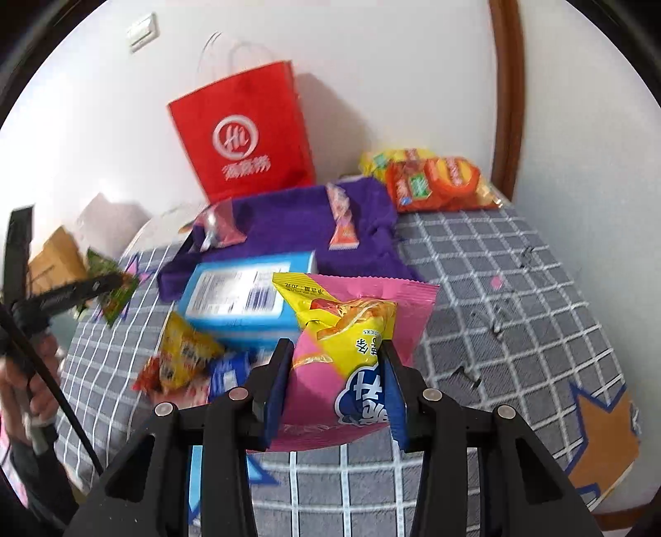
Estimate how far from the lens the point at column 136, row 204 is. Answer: 0.559 m, roughly.
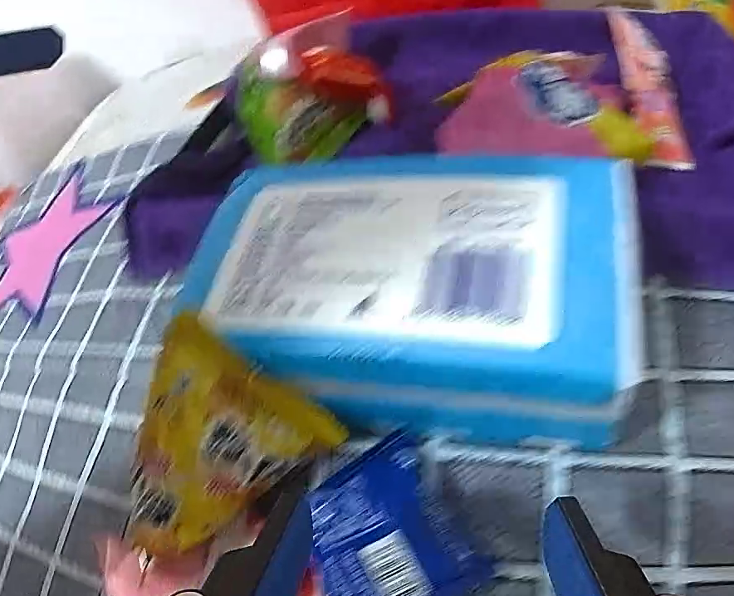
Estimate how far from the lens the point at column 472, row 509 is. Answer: 0.155 m, roughly.
